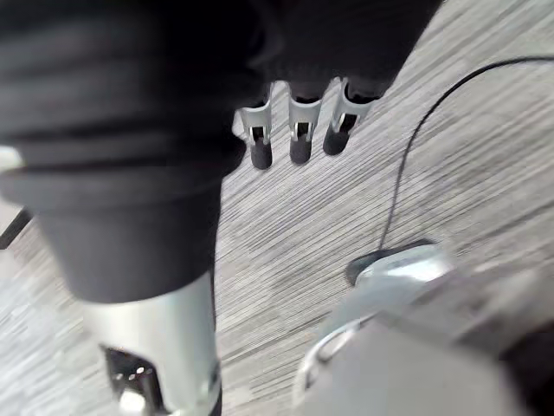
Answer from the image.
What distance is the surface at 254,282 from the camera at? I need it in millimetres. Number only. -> 612
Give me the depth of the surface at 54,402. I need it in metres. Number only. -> 0.925
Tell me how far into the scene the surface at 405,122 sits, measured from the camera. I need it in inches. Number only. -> 19.5
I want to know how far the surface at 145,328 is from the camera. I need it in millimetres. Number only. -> 76
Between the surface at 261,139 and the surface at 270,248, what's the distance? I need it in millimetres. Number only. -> 459
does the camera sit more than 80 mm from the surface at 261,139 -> yes
